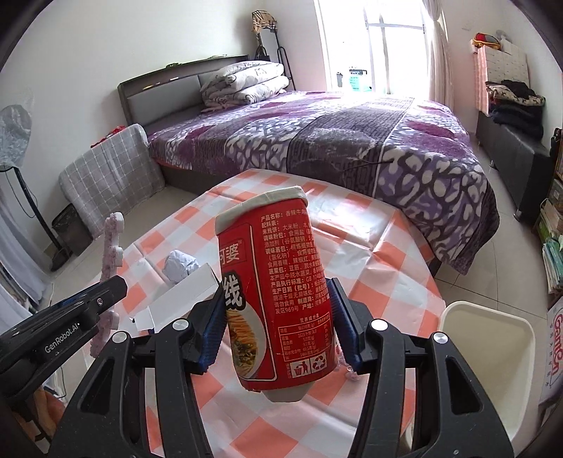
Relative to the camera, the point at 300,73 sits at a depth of 225 cm.
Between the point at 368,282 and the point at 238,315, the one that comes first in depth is the point at 238,315.
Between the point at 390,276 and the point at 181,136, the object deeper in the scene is the point at 181,136.
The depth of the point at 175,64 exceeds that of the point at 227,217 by 126 cm.
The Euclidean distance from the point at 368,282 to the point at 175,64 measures 219 cm.
